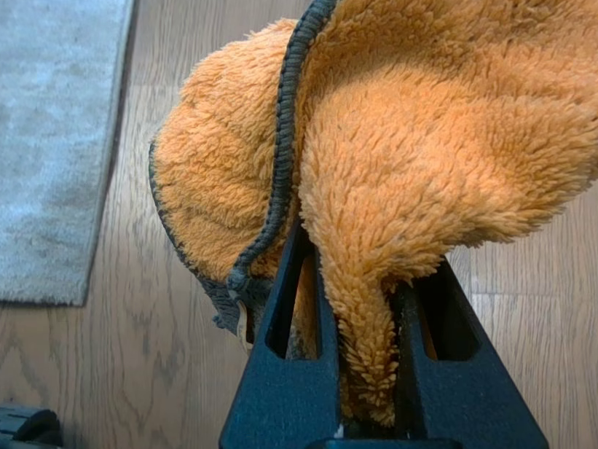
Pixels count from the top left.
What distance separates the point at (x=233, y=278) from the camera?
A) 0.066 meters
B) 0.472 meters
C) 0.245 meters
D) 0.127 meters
D
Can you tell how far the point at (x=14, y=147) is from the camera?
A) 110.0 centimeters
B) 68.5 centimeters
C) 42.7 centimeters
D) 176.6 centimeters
B
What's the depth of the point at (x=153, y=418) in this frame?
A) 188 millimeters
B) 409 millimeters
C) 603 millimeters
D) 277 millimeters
C
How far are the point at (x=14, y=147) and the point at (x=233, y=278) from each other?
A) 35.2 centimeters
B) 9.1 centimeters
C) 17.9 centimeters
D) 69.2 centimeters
D
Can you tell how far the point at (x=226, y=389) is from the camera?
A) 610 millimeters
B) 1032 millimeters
A
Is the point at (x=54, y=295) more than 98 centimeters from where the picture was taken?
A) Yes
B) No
B
